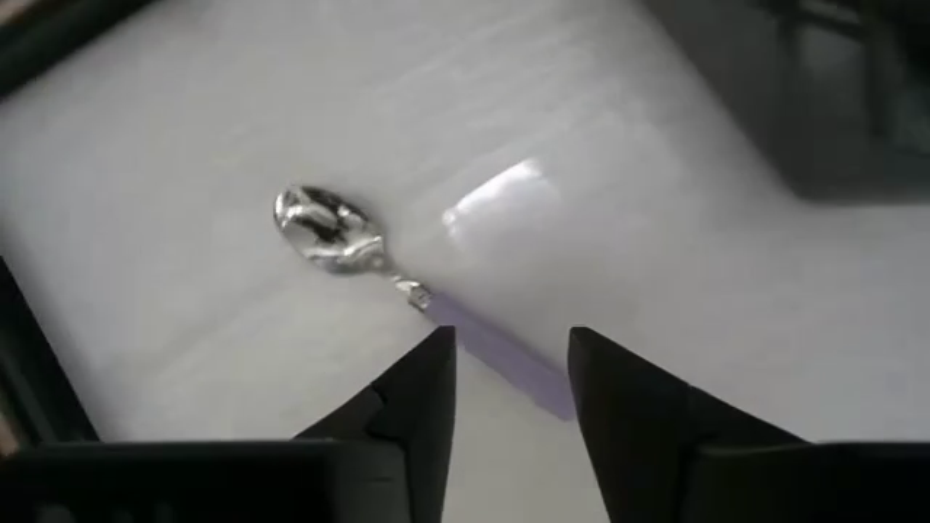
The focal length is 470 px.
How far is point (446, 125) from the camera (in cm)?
22.0
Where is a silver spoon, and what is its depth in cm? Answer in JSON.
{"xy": [337, 238], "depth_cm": 20.9}
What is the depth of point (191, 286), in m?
0.231
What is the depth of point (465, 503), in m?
0.222
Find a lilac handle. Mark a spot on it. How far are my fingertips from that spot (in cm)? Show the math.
Where the fingertips would meet: at (513, 348), depth ≈ 11.0 cm
Lilac handle: at (504, 355), depth ≈ 21.5 cm
Forward = object depth - fingertip depth = 21.5 - 11.0 = 10.5 cm
Right of the fingertips ≈ 0.6 cm
Down from the fingertips ≈ 2.1 cm
Total distance = √(forward² + right² + down²) = √(10.5² + 0.6² + 2.1²) = 10.7 cm
